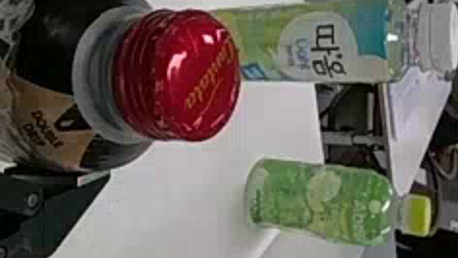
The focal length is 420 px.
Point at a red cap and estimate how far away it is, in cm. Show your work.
Location: (177, 78)
Edge pixels: (177, 12), (177, 138)
Size in pixels = 138 - 12 = 126 px
Actual size ≈ 3.3 cm
Distance from the camera = focal length * actual size / size in pixels = 420 * 3.3 / 126 = 11.0 cm
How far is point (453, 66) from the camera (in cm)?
24.5
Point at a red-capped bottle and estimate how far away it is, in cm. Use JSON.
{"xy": [82, 74], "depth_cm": 10.9}
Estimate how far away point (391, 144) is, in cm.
120.9
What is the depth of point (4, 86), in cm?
11.7
